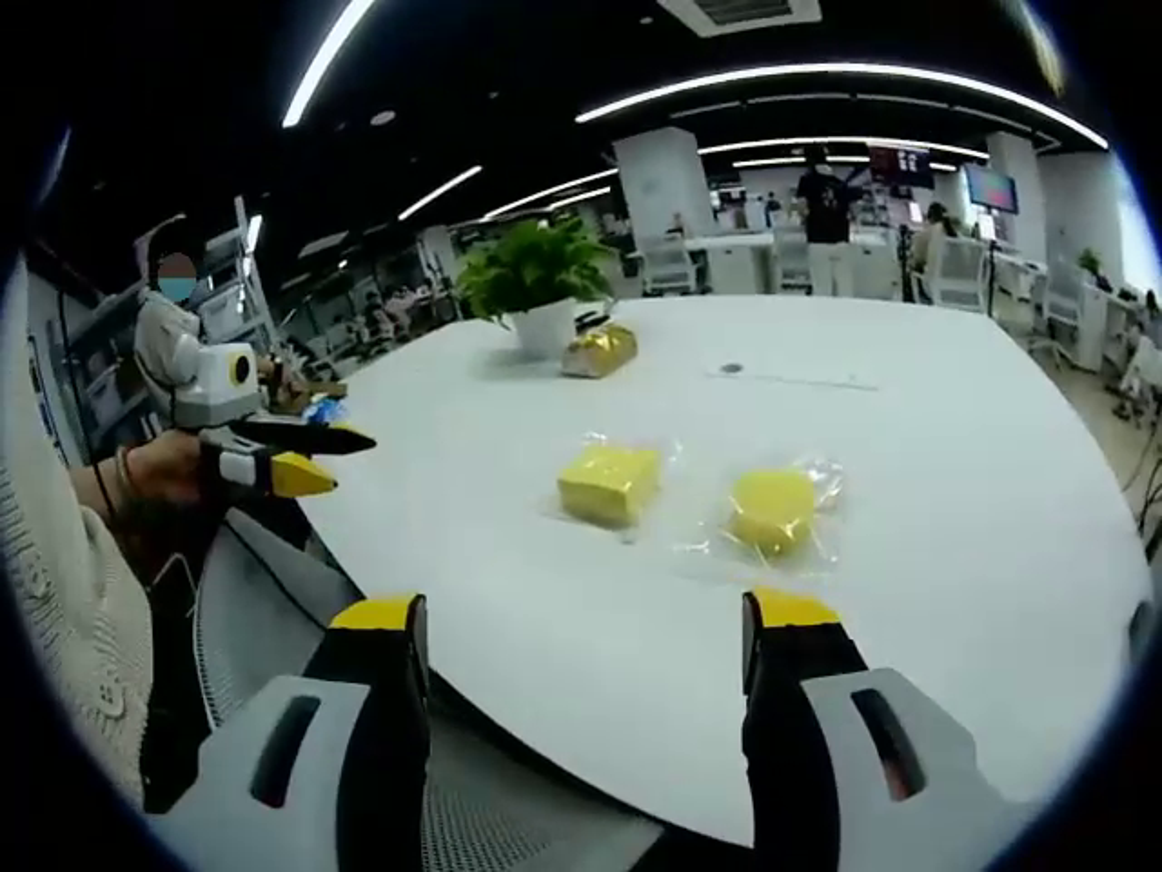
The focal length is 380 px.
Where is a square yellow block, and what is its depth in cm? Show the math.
Pixel: (607, 485)
Opposite edges: (558, 481), (654, 490)
Size in pixels = √((654 - 558)² + (490 - 481)²) = 96 px
True size ≈ 9.7 cm
Distance = focal length · true size / size in pixels = 380 · 9.7 / 96 = 38.4 cm
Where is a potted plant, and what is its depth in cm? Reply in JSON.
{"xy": [531, 277], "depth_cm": 73.7}
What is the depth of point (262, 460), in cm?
19.1
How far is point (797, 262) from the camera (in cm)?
250.7
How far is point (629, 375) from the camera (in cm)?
70.0
